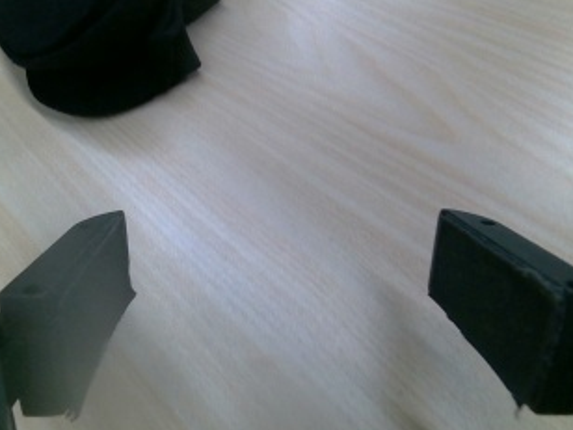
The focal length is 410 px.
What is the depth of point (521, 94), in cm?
15.9
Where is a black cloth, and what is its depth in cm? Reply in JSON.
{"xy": [97, 41], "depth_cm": 14.1}
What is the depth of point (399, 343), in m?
0.112
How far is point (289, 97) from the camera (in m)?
0.163
